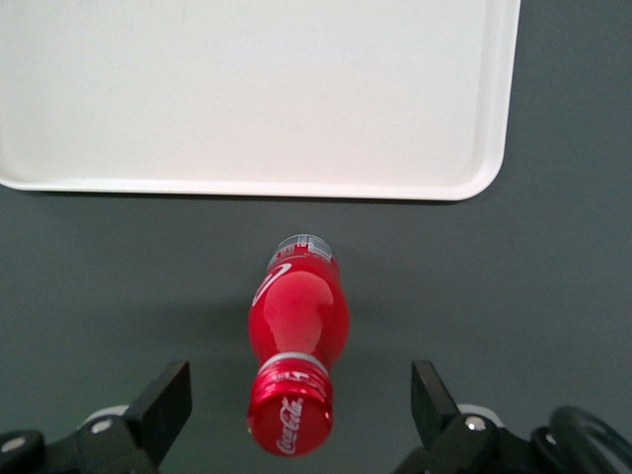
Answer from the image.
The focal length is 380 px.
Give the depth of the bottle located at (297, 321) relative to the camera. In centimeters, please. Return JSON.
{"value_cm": 16.2}
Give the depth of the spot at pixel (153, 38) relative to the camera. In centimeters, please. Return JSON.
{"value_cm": 26.0}
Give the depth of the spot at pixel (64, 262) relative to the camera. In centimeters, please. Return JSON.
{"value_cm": 28.8}
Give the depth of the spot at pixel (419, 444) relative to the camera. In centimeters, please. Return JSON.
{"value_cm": 33.3}
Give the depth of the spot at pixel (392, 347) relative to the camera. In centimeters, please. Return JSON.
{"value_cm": 31.3}
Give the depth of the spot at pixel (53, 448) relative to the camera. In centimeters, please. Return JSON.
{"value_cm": 9.7}
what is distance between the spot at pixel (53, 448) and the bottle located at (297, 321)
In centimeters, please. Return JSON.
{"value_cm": 8.9}
